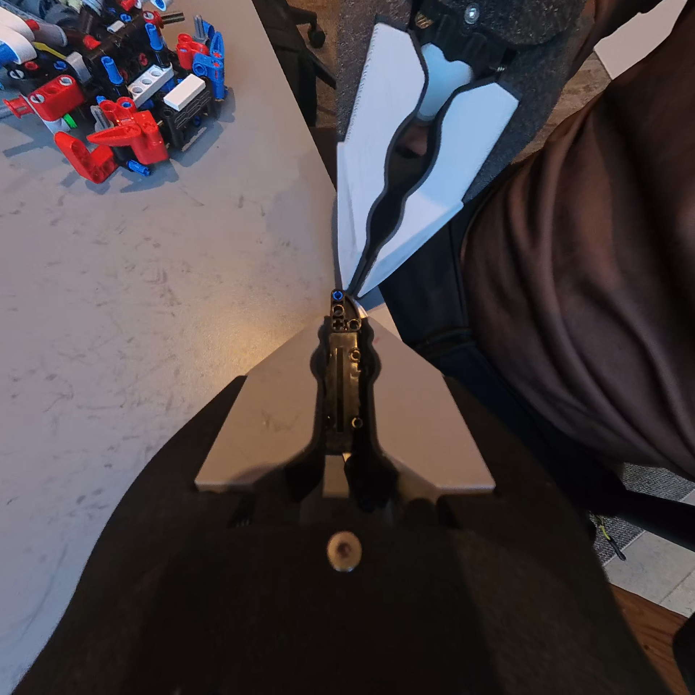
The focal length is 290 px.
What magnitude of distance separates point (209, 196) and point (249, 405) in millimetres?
143

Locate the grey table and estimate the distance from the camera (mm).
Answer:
(131, 282), 146 mm

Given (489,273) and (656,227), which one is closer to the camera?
(656,227)

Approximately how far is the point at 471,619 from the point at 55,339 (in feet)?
0.59

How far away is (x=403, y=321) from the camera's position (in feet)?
0.97

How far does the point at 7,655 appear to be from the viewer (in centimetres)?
10.1

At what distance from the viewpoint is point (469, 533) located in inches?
2.20

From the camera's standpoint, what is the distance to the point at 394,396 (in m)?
0.09

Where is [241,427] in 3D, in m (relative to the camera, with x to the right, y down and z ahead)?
(-0.028, 0.021, 0.077)

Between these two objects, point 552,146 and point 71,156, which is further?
point 552,146

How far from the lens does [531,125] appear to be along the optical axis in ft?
0.39

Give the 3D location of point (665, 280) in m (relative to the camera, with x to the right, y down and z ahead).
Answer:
(0.194, -0.041, 0.178)

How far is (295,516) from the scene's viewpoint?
0.428 ft

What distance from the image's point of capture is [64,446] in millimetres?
121

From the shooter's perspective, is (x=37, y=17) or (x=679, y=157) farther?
(x=679, y=157)

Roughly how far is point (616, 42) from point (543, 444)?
8.185 ft

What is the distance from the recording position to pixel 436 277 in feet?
0.97

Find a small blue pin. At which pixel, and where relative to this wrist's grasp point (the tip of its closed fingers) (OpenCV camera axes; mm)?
[337, 295], offset (-5, -12, 0)

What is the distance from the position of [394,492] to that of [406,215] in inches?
4.49
